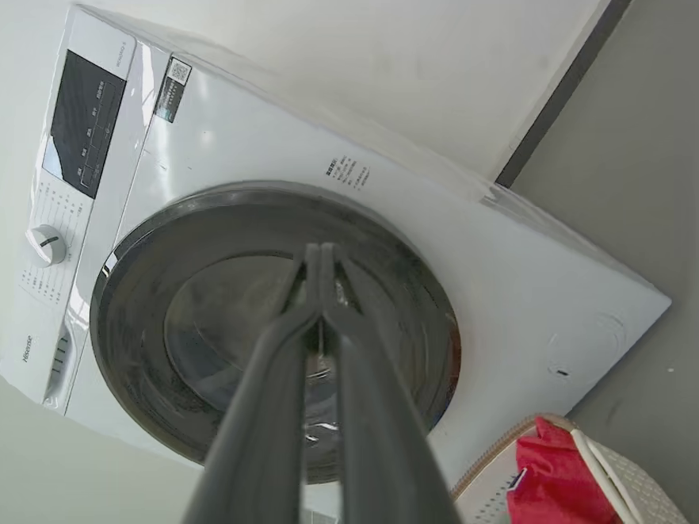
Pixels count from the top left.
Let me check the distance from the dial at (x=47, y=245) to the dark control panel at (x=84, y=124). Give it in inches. 6.7 inches
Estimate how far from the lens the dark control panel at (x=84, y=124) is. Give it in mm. 457 millimeters
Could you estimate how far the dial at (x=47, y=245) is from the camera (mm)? 506 millimeters
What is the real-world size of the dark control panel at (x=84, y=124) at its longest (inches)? 5.9 inches
